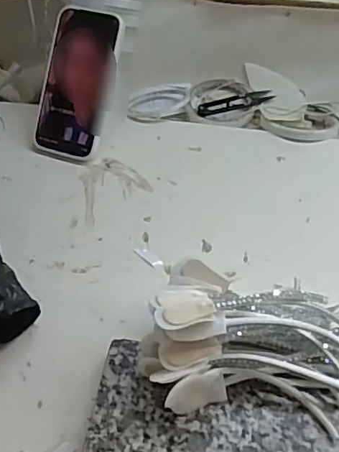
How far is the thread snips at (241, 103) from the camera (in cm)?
68.5
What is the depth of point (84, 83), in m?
0.61
